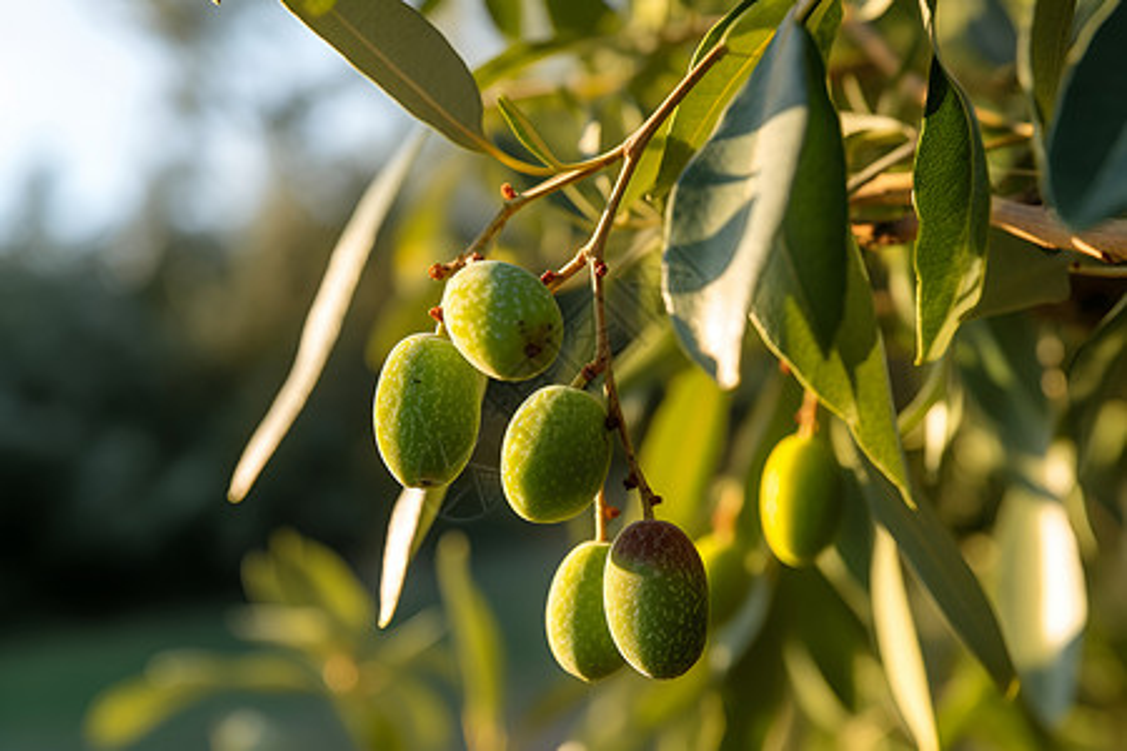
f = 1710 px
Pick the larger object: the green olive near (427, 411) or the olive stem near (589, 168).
That's the olive stem.
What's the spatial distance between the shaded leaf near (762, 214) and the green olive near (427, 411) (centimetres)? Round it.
Somewhere around 7cm.
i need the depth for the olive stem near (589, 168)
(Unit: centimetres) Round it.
Close to 26cm.
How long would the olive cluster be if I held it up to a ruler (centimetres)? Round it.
7cm, roughly.
